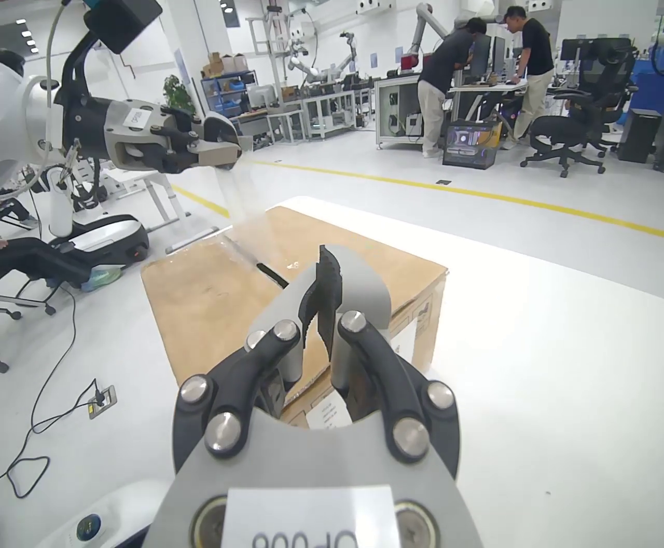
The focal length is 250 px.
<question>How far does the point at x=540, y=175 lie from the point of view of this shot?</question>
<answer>approximately 85.8 in</answer>
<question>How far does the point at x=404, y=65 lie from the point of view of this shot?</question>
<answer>approximately 123.2 in</answer>
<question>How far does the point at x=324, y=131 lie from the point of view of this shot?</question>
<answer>approximately 183.4 in</answer>
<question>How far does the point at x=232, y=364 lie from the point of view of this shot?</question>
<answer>approximately 3.1 in</answer>
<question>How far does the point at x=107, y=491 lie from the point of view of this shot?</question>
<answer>approximately 29.2 in</answer>
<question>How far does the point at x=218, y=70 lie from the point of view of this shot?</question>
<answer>approximately 189.4 in</answer>
